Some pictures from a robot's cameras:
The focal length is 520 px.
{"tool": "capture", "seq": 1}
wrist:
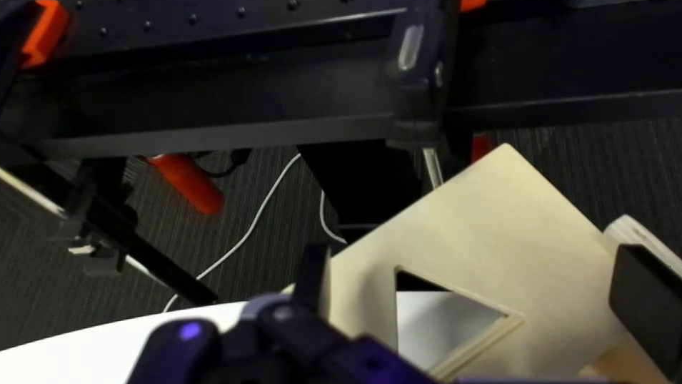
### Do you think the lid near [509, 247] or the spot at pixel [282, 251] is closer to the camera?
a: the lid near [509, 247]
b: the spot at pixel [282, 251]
a: the lid near [509, 247]

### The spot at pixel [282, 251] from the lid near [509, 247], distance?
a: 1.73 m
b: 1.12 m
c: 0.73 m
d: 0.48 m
b: 1.12 m

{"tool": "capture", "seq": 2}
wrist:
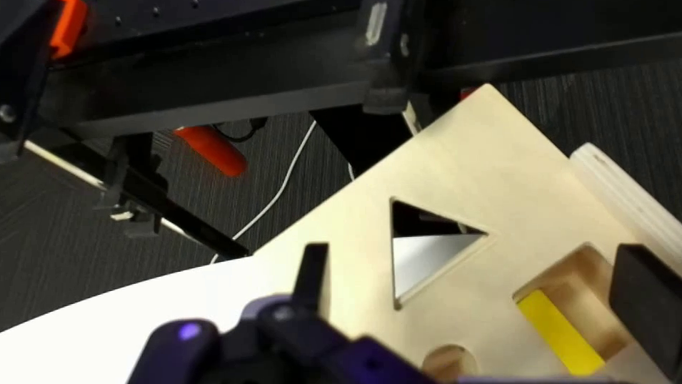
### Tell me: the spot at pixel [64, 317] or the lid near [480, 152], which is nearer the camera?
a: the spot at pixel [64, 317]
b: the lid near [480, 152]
b: the lid near [480, 152]

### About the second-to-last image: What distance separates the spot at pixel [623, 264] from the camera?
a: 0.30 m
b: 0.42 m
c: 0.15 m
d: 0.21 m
c: 0.15 m

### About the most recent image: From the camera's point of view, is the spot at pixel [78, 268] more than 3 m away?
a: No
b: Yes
a: No

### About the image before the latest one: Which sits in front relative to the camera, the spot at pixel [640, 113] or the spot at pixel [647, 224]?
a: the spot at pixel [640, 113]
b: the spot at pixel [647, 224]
a: the spot at pixel [640, 113]

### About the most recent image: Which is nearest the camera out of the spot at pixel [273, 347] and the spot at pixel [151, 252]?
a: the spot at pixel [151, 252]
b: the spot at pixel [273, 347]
b: the spot at pixel [273, 347]

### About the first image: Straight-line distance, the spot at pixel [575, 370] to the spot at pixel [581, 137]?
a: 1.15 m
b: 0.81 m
a: 1.15 m

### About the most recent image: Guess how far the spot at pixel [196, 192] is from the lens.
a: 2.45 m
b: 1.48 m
b: 1.48 m

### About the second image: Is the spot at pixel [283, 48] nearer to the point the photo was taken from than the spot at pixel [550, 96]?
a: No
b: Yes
b: Yes

